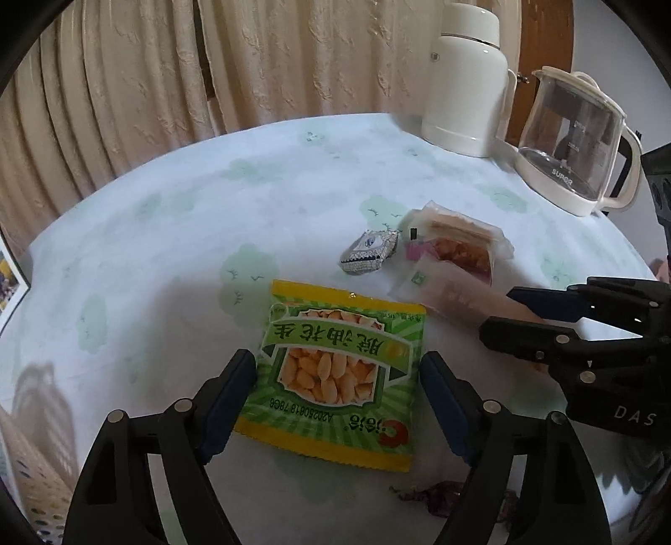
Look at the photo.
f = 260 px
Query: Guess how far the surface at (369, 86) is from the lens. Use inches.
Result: Approx. 27.0 in.
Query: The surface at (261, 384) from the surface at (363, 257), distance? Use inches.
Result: Approx. 3.8 in.
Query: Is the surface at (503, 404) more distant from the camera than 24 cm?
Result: No.
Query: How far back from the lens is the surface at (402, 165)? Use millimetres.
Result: Approx. 274 mm.
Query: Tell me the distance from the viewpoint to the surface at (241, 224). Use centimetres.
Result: Approx. 20.9 cm.
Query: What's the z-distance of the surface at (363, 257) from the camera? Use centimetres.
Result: Approx. 16.1 cm.
